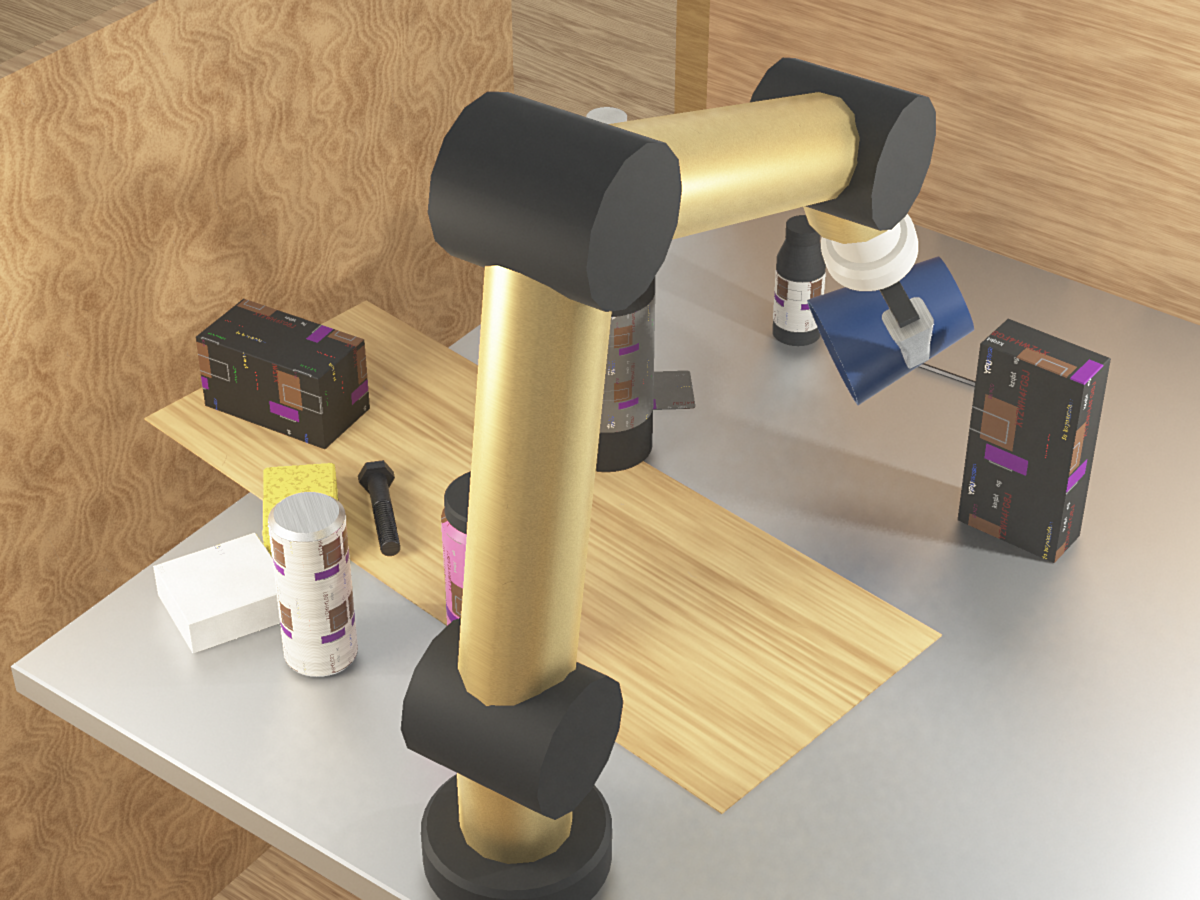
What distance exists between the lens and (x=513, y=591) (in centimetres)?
125.3

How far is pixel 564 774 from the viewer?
51.57 inches

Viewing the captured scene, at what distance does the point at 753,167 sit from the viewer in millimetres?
1291

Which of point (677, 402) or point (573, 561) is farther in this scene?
point (677, 402)

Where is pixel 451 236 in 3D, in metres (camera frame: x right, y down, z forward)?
(-0.080, -0.115, 1.164)

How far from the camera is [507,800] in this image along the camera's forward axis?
1334 mm

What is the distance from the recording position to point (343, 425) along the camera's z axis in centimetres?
177.7

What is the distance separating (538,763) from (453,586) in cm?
27.2

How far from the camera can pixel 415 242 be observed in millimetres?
2256

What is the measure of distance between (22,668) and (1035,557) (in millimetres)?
759

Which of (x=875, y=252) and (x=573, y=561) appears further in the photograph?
(x=875, y=252)

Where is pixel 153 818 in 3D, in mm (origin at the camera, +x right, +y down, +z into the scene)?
(-463, 382, 2247)

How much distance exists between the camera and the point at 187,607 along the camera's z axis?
157.0 centimetres

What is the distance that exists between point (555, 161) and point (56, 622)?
3.455 ft

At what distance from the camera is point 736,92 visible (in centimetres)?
209.3

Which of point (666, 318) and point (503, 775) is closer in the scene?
point (503, 775)

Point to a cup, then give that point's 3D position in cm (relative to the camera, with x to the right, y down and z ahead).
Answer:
(870, 334), at (20.4, -8.7, 163.8)

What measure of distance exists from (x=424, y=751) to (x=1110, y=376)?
0.787 m

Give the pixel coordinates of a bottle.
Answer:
(798,283)
